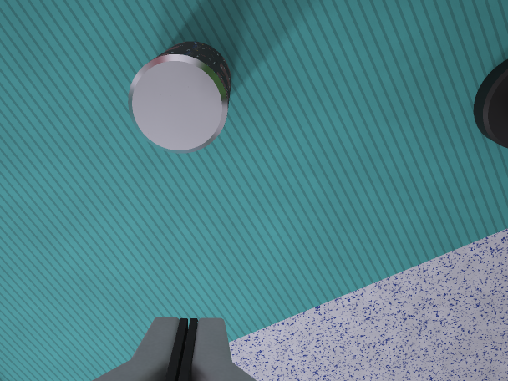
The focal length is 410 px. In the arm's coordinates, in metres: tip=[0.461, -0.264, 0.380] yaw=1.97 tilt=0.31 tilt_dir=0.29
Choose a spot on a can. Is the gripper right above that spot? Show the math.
Can: at (181, 98)
Where the gripper would land: (226, 102)
Gap right in the image ~ -0.029 m
Gap up in the image ~ 0.027 m
Image right, in the arm's axes = (cos(yaw), sin(yaw)) = (cos(1.97), sin(1.97)) = (-0.389, 0.921)
Image up, in the arm's axes = (-sin(yaw), cos(yaw)) = (-0.921, -0.389)
Move = gap right * image right + gap up * image up = -0.029 * (-0.389, 0.921) + 0.027 * (-0.921, -0.389) = (-0.014, -0.037) m
Target = tip + move = (0.461, -0.264) + (-0.014, -0.037) = (0.447, -0.301) m
Length of the move = sqrt((-0.014)**2 + (-0.037)**2) = 0.040 m
Lined up (within 0.02 m)? 0.040 >= 0.02, so no
